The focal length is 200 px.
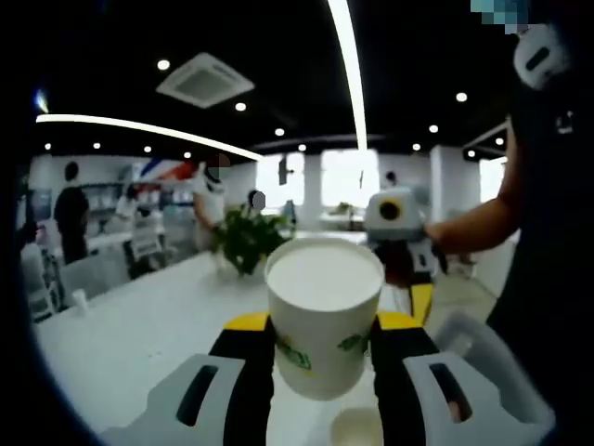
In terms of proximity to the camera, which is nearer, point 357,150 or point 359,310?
point 359,310

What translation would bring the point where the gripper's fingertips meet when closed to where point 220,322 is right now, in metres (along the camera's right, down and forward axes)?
(-0.298, 0.240, 0.382)

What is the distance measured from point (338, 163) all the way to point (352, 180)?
588 mm

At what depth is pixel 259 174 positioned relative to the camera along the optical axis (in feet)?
18.382

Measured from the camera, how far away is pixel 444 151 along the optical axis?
3705 mm

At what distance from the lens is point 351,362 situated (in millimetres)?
85

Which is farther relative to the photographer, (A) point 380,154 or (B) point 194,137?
(A) point 380,154

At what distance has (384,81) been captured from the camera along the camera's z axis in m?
2.258

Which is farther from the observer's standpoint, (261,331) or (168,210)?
(168,210)

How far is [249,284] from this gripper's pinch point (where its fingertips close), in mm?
761

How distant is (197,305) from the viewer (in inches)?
22.99

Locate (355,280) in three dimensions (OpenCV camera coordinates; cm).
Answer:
(1.7, 2.3, 8.6)

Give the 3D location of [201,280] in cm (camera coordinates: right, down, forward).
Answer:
(-55.7, 24.6, 80.8)

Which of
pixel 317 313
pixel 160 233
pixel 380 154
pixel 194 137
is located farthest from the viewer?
pixel 380 154

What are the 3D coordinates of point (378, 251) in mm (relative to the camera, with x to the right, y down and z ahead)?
(81, 30, 254)

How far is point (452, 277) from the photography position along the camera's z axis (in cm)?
247.4

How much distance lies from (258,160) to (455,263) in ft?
18.637

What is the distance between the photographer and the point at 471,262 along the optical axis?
237.7 centimetres

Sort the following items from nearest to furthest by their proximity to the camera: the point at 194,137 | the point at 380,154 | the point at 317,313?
the point at 317,313 < the point at 194,137 < the point at 380,154

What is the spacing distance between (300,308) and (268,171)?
5.900 m

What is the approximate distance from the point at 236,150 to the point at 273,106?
81.29 inches

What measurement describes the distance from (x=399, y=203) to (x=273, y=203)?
18.272 ft

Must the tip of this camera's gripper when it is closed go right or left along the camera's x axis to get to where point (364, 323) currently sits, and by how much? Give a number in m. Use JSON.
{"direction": "right", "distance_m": 0.024}

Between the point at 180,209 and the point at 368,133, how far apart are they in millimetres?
5064

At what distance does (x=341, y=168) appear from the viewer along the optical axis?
5029 mm

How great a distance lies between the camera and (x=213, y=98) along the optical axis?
194.2 cm

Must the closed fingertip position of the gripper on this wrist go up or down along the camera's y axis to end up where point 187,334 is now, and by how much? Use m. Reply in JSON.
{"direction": "down", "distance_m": 0.255}
